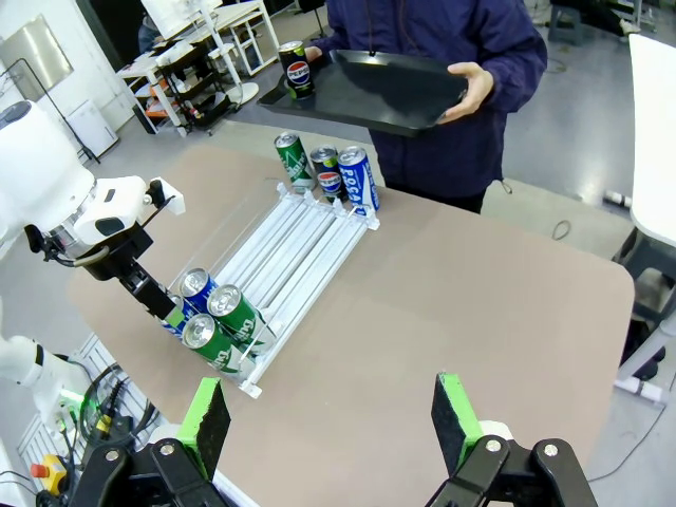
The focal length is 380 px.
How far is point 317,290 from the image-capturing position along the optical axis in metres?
0.644

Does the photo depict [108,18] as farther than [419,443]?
Yes

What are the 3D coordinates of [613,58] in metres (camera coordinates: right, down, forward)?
(2.446, -1.803, 2.428)

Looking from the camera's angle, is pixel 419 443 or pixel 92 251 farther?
pixel 419 443

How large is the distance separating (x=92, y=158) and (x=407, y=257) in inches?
154.70

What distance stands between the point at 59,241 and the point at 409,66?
2.106 feet

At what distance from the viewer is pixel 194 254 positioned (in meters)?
0.787

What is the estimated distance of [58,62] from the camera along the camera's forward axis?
2.777m

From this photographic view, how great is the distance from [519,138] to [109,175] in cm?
331.1

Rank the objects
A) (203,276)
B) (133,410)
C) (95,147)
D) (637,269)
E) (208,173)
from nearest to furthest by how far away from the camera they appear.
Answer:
(203,276) → (133,410) → (208,173) → (637,269) → (95,147)

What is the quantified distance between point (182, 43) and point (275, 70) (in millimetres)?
1087

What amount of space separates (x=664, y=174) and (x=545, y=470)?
2.930ft

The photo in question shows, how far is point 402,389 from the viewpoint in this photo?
1.690 ft

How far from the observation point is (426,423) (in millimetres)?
478

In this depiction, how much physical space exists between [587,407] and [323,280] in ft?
1.535

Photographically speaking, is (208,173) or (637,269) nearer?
(208,173)

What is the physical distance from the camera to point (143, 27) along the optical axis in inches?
109.37

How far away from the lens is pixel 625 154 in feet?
5.898

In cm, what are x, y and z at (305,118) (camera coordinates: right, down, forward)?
(-23.8, -103.0, 264.0)

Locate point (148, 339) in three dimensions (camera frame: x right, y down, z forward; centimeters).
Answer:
(-37.7, 15.6, 68.4)

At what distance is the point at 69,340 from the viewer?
1966 millimetres

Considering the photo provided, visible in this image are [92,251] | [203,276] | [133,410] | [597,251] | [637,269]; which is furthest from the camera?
[597,251]

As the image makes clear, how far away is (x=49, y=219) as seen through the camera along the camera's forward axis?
30.3 cm
